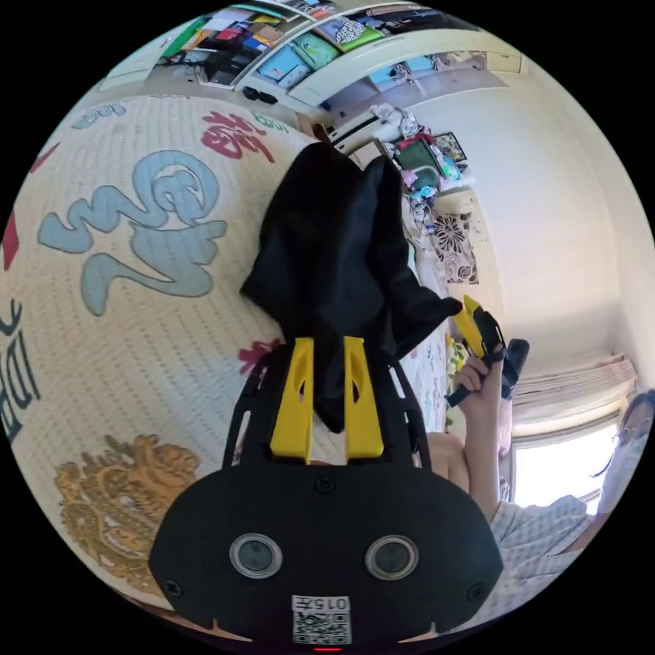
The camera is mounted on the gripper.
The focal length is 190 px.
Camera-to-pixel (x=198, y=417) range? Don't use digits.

Twelve centimetres.

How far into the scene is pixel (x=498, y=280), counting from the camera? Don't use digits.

One hundred fifty-nine centimetres.

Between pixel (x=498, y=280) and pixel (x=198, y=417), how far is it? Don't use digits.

Two hundred fifty-three centimetres.

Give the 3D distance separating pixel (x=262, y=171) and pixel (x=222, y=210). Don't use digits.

Eleven centimetres.

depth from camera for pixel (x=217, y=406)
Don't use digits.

Thirteen centimetres.

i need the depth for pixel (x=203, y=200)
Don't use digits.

Fourteen centimetres.

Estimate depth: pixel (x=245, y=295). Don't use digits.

Seventeen centimetres.

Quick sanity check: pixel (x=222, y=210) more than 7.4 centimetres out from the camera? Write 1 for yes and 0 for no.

1

